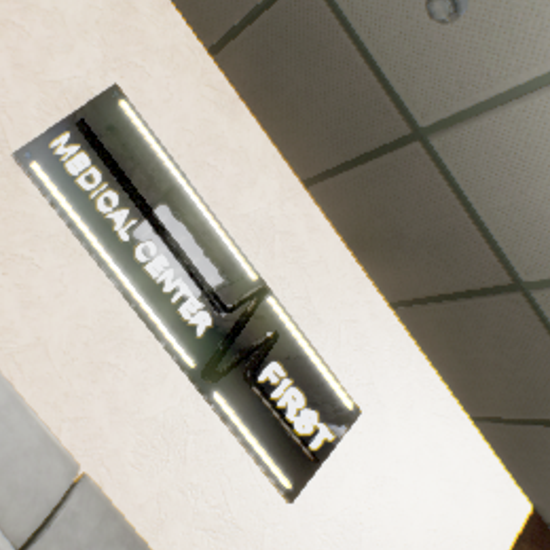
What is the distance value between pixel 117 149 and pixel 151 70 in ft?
1.91

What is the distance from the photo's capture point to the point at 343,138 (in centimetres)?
390

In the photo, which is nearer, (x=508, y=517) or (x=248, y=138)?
(x=248, y=138)

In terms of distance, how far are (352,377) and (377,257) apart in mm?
776

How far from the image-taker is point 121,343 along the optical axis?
3.53 metres

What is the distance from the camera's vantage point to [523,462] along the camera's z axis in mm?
4834

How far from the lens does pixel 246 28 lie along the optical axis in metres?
3.80

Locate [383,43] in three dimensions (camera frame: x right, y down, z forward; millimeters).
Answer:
(497, -1121, 3346)

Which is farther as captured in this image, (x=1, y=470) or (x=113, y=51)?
(x=113, y=51)

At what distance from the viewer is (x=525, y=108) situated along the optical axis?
3150 millimetres

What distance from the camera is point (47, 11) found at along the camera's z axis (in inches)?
140

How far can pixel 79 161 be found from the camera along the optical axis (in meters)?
3.43

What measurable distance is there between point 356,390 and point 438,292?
790 mm

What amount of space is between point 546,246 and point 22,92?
2.79 meters

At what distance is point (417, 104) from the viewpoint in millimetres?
3464

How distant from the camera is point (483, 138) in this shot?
337 cm

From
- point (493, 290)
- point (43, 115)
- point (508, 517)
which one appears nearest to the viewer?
point (43, 115)

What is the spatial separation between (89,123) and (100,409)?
153cm

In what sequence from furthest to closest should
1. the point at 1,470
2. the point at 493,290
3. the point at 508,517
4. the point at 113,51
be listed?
the point at 508,517, the point at 493,290, the point at 113,51, the point at 1,470

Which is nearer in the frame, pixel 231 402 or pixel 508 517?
pixel 231 402

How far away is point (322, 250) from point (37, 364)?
1967 mm

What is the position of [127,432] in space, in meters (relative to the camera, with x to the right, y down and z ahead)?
(-0.79, 0.82, 3.48)

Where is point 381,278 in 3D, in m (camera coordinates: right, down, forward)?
(0.65, 0.01, 4.49)
